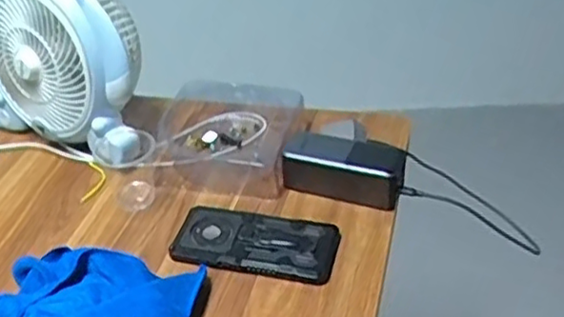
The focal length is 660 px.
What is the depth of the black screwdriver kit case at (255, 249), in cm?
70.7
